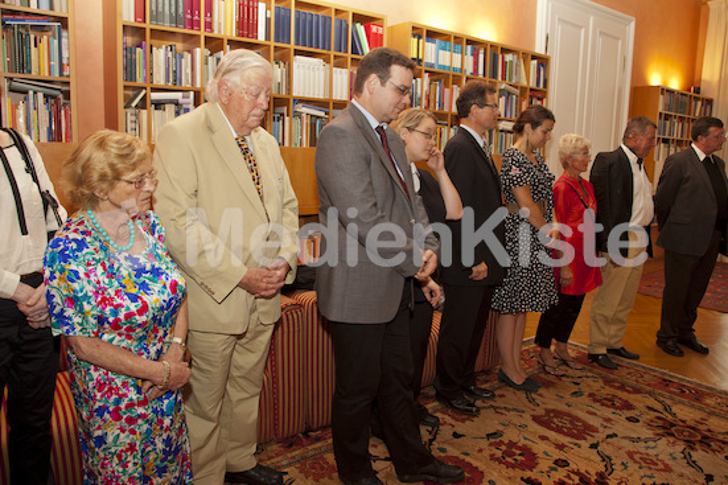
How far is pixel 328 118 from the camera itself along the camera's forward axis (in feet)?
15.7

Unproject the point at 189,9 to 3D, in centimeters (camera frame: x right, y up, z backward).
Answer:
(-127, 170, -394)

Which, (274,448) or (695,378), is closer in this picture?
(274,448)

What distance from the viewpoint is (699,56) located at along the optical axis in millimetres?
9183

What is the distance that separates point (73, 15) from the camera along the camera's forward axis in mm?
3307

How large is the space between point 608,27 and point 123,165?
25.9ft

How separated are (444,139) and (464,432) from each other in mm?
3476

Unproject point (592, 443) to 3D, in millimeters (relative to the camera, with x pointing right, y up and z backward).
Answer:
(1150, -1010, -2691)

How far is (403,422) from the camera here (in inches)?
84.9

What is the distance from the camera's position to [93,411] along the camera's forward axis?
60.4 inches

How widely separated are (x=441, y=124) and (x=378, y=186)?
150 inches

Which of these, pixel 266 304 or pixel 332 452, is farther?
pixel 332 452

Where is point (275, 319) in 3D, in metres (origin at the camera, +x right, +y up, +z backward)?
(-0.35, -0.30, -2.13)

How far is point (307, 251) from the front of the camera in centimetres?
346

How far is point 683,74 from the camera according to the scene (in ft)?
29.6

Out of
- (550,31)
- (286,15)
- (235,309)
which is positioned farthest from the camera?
(550,31)

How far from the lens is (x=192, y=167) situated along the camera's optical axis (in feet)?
6.15

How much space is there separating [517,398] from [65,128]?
3.25m

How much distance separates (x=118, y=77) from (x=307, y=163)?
147cm

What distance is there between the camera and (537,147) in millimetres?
3139

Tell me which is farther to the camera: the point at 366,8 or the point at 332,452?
the point at 366,8

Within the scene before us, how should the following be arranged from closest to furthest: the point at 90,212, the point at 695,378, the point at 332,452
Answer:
1. the point at 90,212
2. the point at 332,452
3. the point at 695,378

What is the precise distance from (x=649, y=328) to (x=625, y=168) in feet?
6.12
